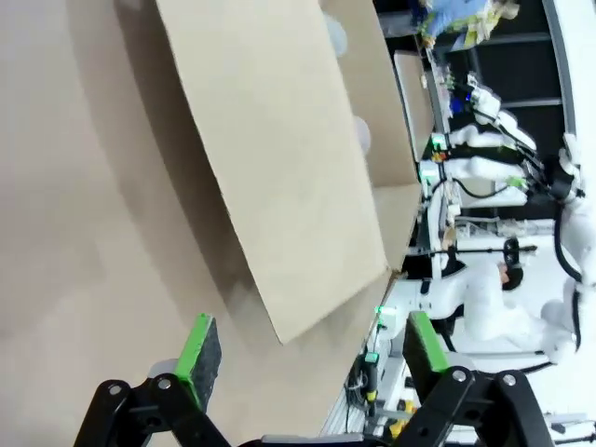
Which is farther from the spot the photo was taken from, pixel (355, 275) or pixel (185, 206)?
pixel (355, 275)

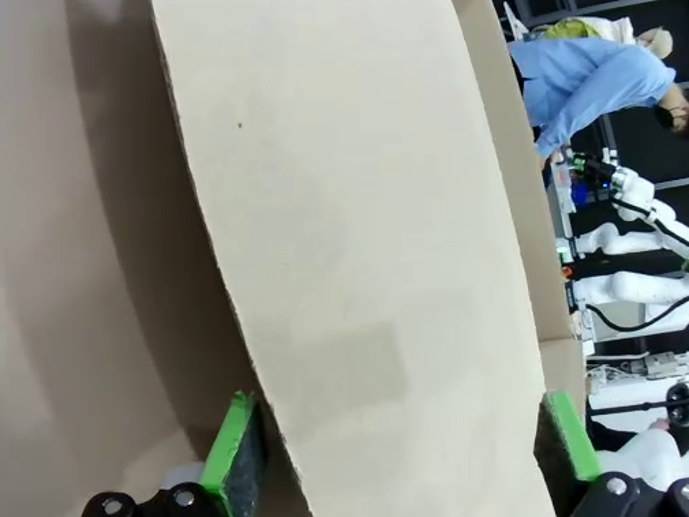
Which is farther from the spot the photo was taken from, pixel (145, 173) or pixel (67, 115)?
pixel (145, 173)

